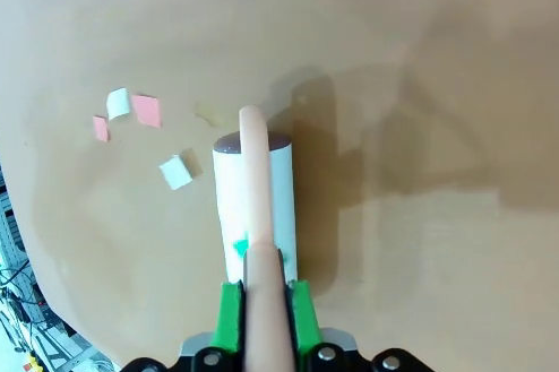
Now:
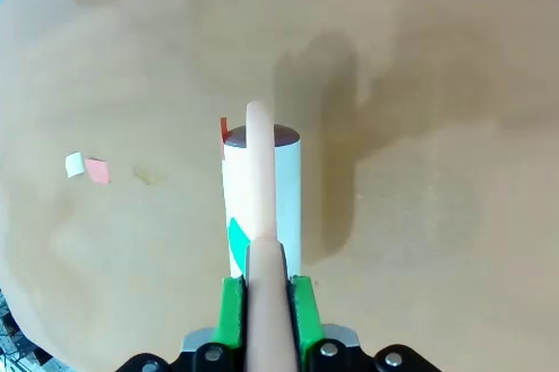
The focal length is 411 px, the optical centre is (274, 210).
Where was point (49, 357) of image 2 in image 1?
[74, 332]
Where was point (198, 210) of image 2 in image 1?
hidden
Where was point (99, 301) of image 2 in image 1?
[133, 278]
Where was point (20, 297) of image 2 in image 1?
[48, 268]
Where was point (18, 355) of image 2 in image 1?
[46, 325]
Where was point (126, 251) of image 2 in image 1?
[173, 219]
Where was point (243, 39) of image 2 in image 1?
out of view
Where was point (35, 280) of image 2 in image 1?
[63, 248]
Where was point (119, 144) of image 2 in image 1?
[178, 76]
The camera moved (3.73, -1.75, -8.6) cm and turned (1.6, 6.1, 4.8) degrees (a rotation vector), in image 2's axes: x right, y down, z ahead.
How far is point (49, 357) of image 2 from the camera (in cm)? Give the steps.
In image 1: (74, 332)
Lens distortion: too large to triangulate
Depth: about 183.9 cm
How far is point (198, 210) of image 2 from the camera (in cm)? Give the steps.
In image 1: hidden, so can't triangulate
Depth: about 32.2 cm
